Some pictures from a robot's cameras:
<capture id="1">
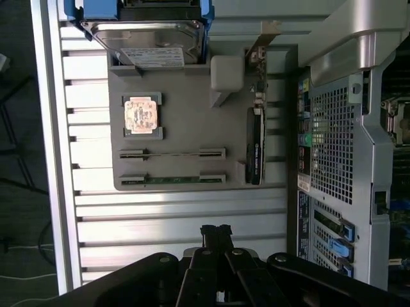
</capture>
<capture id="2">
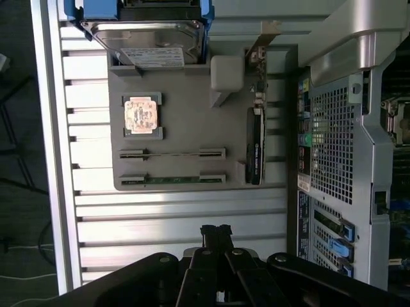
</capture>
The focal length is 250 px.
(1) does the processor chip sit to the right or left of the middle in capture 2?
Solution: left
